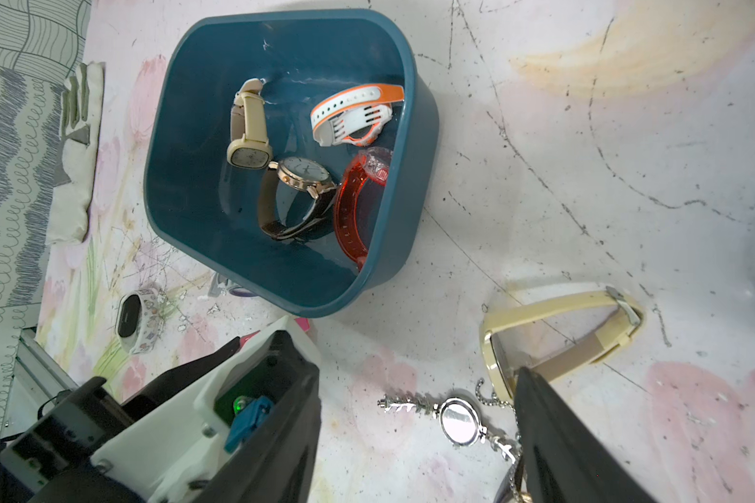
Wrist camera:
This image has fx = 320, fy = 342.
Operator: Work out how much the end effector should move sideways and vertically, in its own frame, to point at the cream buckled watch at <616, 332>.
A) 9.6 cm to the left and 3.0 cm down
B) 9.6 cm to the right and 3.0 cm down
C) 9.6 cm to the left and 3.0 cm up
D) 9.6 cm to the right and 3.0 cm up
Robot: B
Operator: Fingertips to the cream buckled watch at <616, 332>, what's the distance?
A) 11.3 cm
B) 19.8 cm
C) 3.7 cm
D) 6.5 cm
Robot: A
